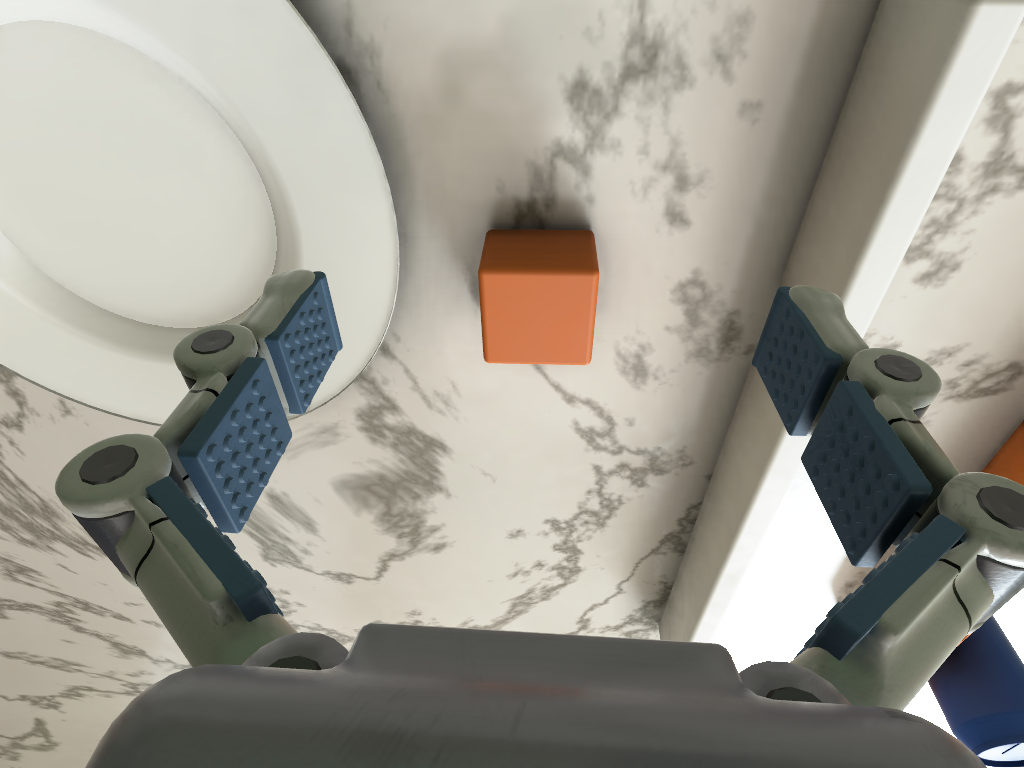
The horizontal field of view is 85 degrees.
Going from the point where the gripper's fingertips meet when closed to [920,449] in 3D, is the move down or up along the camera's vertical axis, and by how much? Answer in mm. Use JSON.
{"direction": "down", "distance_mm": 28}

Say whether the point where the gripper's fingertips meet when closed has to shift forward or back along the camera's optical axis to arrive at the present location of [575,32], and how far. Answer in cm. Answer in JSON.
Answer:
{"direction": "forward", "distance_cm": 6.6}

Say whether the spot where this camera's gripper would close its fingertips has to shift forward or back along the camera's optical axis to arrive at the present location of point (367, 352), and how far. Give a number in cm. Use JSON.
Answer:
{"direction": "forward", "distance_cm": 14.1}

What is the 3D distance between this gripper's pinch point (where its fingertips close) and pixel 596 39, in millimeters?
132

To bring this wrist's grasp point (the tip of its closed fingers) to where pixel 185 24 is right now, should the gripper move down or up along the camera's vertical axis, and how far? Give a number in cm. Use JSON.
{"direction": "up", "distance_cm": 10.9}

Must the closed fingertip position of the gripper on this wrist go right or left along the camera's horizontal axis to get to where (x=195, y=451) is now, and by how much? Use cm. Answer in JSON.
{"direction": "left", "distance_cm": 5.9}

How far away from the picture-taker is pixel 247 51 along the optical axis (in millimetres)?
197

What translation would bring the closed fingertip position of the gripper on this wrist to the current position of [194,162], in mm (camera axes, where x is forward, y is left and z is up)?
(100, 145, 78)

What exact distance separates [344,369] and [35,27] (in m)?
0.18

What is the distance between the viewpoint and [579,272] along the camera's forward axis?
0.22 meters

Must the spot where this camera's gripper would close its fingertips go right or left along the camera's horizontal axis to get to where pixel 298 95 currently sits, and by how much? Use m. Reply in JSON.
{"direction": "left", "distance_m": 0.088}

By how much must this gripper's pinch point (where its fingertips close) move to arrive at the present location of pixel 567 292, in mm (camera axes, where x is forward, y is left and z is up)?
(91, -15, 21)

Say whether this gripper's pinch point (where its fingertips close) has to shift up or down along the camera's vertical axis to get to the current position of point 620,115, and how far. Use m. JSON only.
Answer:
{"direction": "up", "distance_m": 0.090}

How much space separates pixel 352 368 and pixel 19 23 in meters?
0.18

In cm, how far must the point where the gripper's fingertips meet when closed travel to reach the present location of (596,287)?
9.7

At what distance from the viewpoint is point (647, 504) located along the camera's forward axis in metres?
0.38

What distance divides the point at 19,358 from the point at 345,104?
239mm

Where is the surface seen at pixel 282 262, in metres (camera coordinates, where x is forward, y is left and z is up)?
(0.263, 0.109, 0.058)

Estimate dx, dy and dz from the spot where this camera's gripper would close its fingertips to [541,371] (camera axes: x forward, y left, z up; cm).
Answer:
(17.0, -0.8, -1.0)

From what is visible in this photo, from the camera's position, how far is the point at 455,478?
37.3 cm
